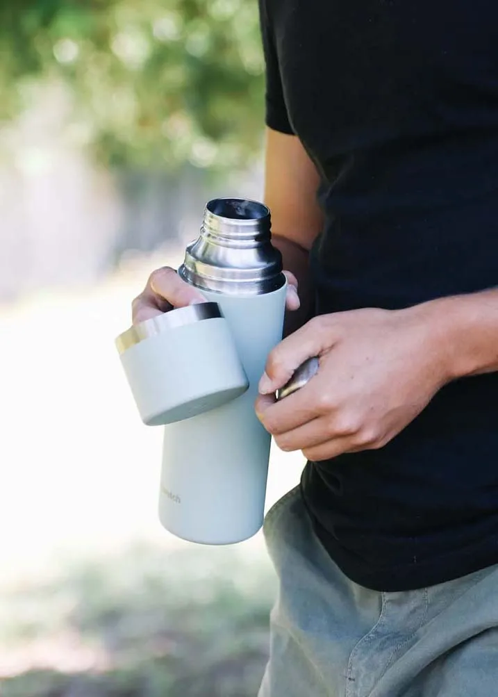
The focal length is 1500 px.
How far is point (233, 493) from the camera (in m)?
1.054
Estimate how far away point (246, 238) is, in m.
0.998
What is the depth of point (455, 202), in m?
1.004
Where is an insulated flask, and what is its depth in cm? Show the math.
Position in the image: (234, 427)
Edges: (209, 541), (248, 201)
Size in pixels = sqrt((248 - 209)^2 + (541 - 201)^2) = 342 px
Actual size: about 23.6 cm
Depth = focal length * actual size / size in pixels = 1500 * 23.6 / 342 = 103.5 cm
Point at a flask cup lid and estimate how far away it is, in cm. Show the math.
Position in the image: (181, 364)
Edges: (130, 383), (234, 344)
Size in pixels = sqrt((234 - 130)^2 + (383 - 344)^2) = 111 px
Actual size: about 7.2 cm
Depth = focal length * actual size / size in pixels = 1500 * 7.2 / 111 = 97.3 cm
